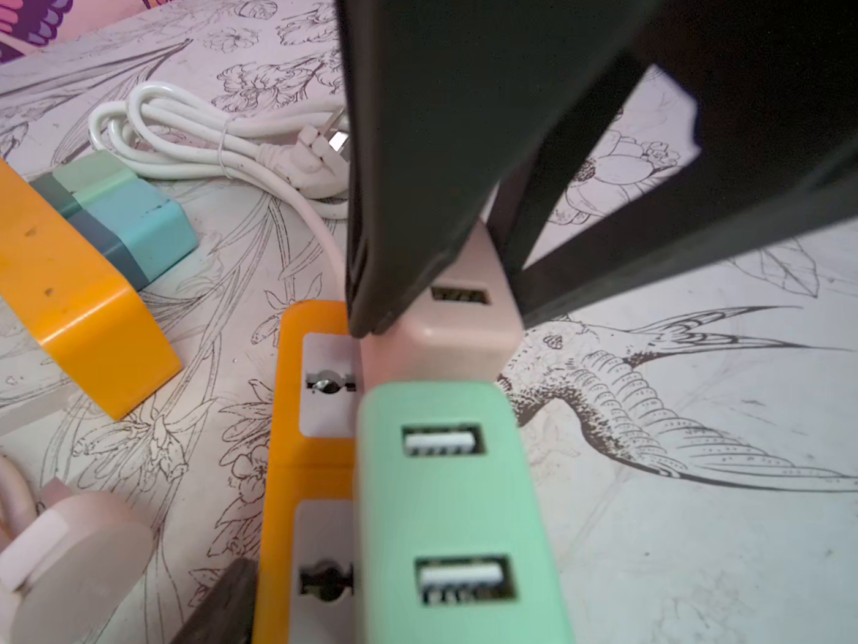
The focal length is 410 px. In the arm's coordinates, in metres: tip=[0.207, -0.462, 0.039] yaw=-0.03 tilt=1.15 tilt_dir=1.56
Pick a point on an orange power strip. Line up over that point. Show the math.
Orange power strip: pixel (274, 500)
Where the gripper would land: (377, 608)
Gap right in the picture ≈ -0.021 m
Gap up in the picture ≈ 0.011 m
Picture right, in the arm's axes = (cos(yaw), sin(yaw)) = (cos(-0.03), sin(-0.03)) = (1.000, -0.030)
Picture up, in the arm's axes = (-sin(yaw), cos(yaw)) = (0.030, 1.000)
Move = gap right × picture right + gap up × picture up = -0.021 × (1.000, -0.030) + 0.011 × (0.030, 1.000) = (-0.021, 0.012) m
New position = tip + move = (0.207, -0.462) + (-0.021, 0.012) = (0.186, -0.450) m
Distance to move = √((-0.021)² + 0.012²) = 0.024 m
Lined up to begin with (within 0.02 m)? 0.024 ≥ 0.02, so no
